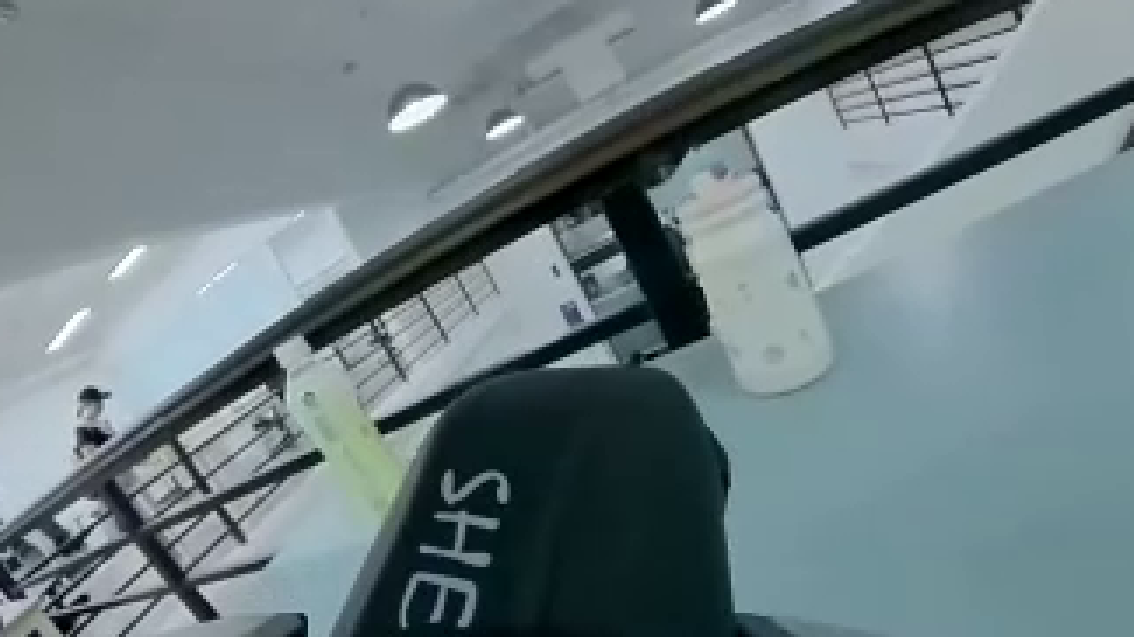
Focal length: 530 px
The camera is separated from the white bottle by fifteen inches.
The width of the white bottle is three inches.
